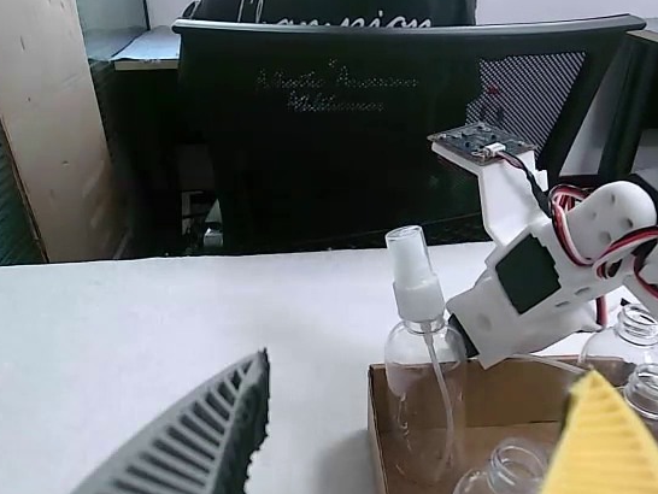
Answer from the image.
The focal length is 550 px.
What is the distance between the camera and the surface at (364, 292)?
46.9 cm from the camera.

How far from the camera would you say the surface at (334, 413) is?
About 35.7 cm.

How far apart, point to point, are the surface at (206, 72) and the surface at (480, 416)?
41.0 cm

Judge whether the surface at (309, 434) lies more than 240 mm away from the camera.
yep

